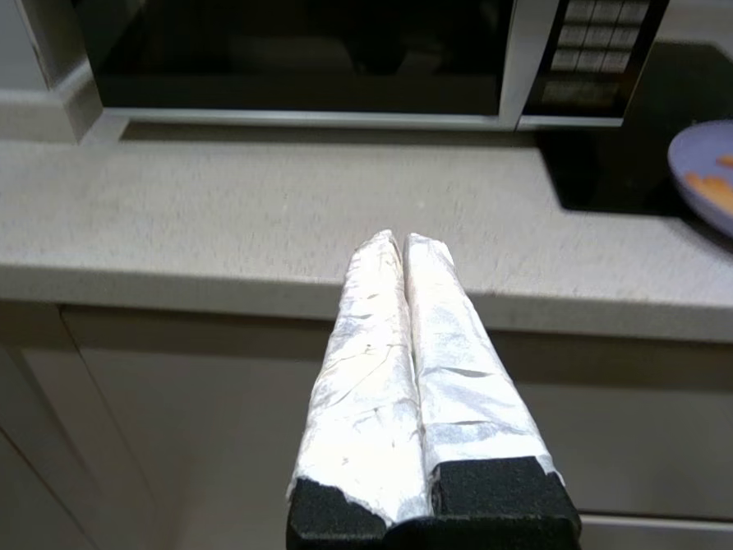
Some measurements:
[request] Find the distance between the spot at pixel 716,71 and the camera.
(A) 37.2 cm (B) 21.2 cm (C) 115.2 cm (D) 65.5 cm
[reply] (D) 65.5 cm
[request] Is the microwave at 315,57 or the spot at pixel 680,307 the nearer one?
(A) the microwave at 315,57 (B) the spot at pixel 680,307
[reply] (B) the spot at pixel 680,307
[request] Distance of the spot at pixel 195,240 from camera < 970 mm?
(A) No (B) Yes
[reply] (B) Yes
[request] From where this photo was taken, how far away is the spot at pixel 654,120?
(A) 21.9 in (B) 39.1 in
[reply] (A) 21.9 in
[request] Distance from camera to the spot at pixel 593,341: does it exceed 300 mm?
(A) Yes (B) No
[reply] (A) Yes
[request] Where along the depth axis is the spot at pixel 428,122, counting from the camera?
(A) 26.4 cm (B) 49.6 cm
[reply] (B) 49.6 cm
